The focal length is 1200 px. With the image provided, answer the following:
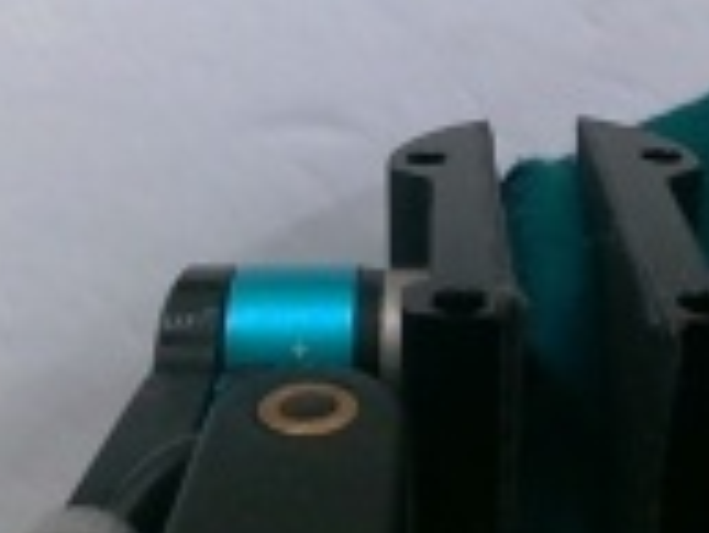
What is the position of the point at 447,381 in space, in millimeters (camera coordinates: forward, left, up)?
(80, -6, -8)

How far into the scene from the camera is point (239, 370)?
0.09 m

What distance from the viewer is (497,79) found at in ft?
0.41

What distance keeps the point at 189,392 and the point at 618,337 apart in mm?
31

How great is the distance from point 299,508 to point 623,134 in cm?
5.0

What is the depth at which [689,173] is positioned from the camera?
0.10 metres

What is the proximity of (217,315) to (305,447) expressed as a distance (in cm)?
1.8

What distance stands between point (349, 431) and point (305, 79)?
59 millimetres

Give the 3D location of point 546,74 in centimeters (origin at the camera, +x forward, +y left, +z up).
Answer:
(12.5, -2.1, 2.0)

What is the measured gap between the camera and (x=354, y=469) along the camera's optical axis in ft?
0.23

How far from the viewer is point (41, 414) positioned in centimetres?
10.9

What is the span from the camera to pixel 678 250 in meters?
0.09

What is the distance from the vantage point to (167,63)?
12.4cm

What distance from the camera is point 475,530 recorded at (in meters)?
0.08

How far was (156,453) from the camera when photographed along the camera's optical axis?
78 mm

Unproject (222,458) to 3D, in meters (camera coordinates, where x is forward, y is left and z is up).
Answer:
(0.069, 0.007, -0.011)
